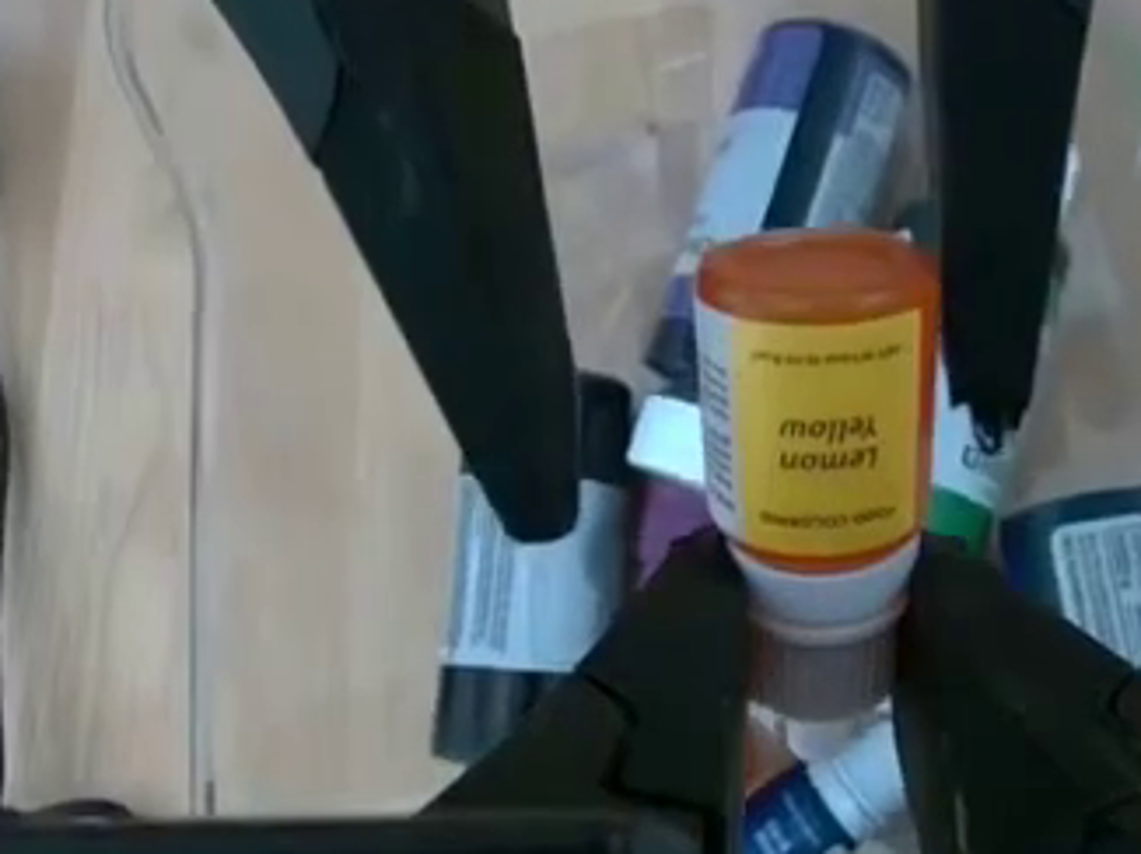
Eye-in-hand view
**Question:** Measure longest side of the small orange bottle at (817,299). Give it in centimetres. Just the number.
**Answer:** 4

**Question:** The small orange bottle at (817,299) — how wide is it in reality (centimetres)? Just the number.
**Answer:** 2

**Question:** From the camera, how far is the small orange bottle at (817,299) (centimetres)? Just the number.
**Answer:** 9

